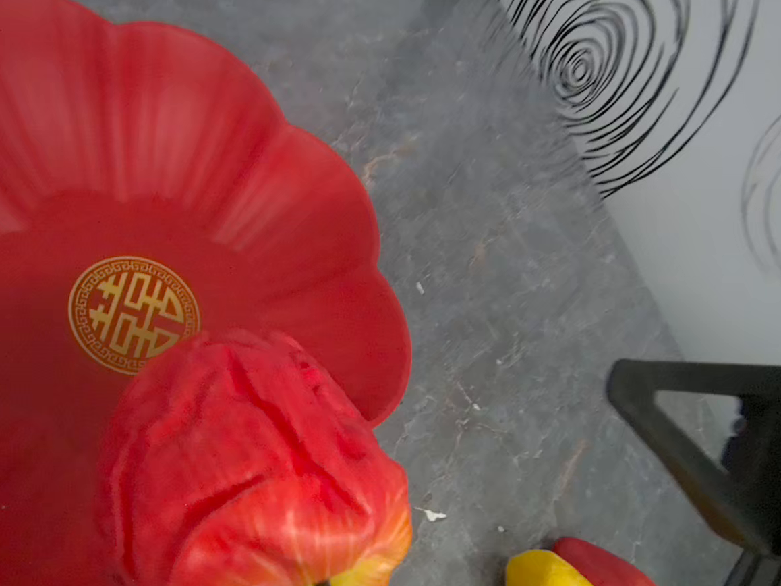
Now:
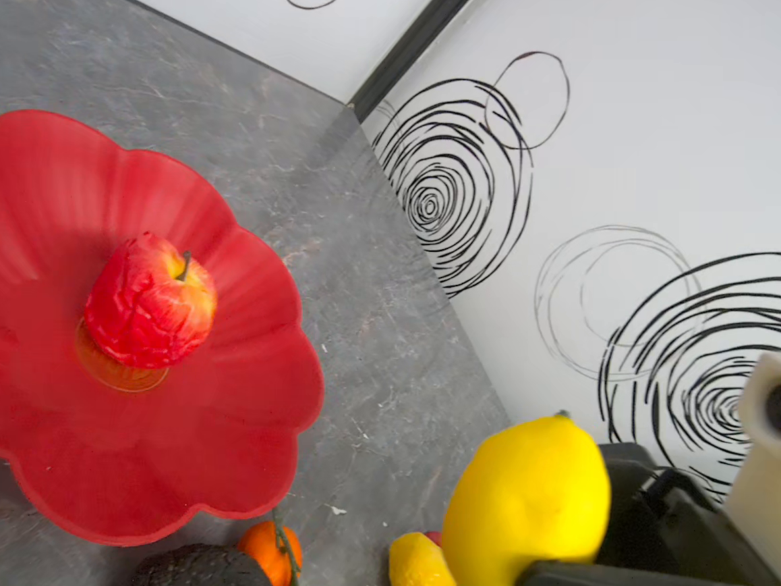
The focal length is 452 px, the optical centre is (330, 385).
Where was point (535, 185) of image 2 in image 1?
[762, 7]
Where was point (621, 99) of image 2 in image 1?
out of view
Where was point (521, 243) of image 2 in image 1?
[727, 104]
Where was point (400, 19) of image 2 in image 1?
out of view
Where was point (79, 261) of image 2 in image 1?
[74, 199]
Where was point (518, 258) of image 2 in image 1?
[720, 127]
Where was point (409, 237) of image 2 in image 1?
[547, 117]
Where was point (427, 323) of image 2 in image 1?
[570, 238]
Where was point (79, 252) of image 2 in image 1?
[73, 187]
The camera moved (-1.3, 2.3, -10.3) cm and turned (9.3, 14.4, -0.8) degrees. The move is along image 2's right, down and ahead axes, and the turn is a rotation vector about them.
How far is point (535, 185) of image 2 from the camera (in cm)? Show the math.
Match in image 1: (762, 7)
Lens distortion: small, but non-square pixels can throw off triangulation
Estimated depth ≈ 66.8 cm
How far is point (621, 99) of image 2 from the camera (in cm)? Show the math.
Match in image 1: out of view, so can't triangulate
Estimated depth ≈ 59.1 cm
